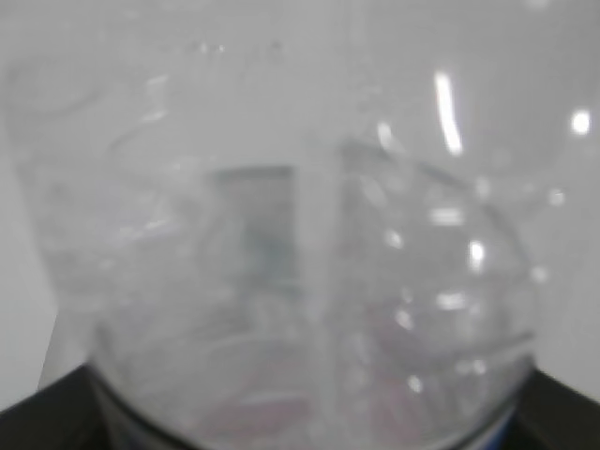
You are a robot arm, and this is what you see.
Question: Tell me how far into the scene the point at [63, 353] sits, measured from the camera.
Answer: 15.0 in

Question: From the camera, how far is the point at [24, 285]?
Answer: 15.2 in

Question: Determine the distance from the point at [22, 221] to the point at [10, 282].
Answer: 2.0 in

Question: Depth of the point at [11, 313] from the viewer?
Answer: 15.1 in

Question: Is the gap between the camera and the point at [22, 221] smaller than 6.7 in?
Answer: no

Question: Distance of the point at [10, 282] from camera < 8.5 in?
Answer: no

Question: How far do you reckon the point at [57, 364] is from the point at [11, 313]?
Answer: 2.3 in

